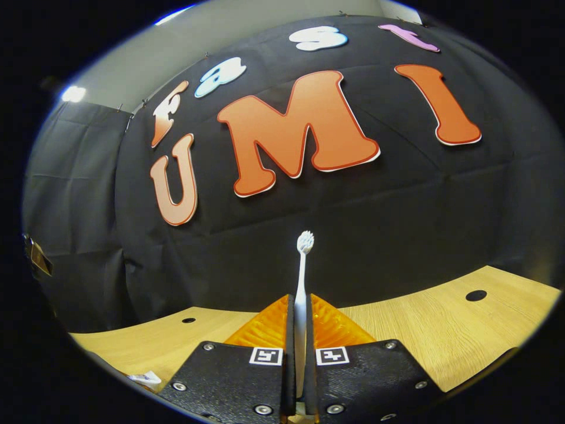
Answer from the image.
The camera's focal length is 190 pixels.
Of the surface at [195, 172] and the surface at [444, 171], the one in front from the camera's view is the surface at [444, 171].
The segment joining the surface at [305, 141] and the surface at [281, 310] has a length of 467 millimetres.
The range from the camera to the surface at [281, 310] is 129 millimetres.
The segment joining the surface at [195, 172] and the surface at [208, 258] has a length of 352 millimetres.
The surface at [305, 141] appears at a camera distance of 484 millimetres.
